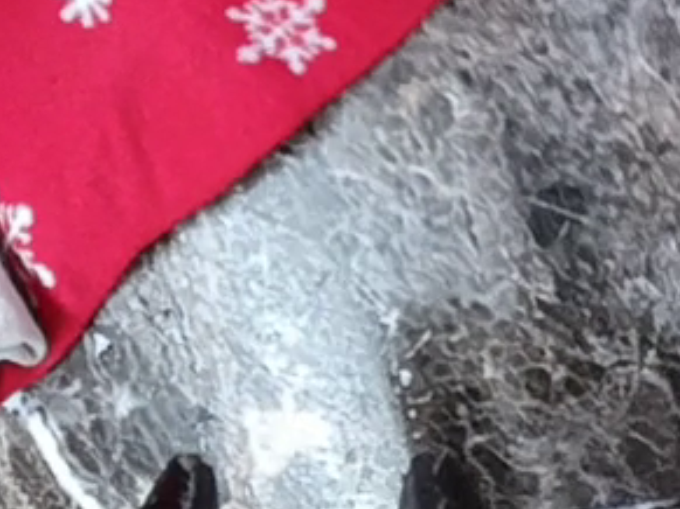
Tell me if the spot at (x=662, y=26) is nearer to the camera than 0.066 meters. nope
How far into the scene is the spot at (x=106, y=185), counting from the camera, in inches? The camera is 5.1 inches from the spot at (x=106, y=185).
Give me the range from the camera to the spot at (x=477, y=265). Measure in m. It's 0.119 meters away.
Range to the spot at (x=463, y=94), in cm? Somewhere near 11.7 centimeters.
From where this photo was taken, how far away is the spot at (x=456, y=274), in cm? That's 12.0 centimeters.
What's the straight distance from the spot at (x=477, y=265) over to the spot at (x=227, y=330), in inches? Roughly 1.7 inches in a straight line.
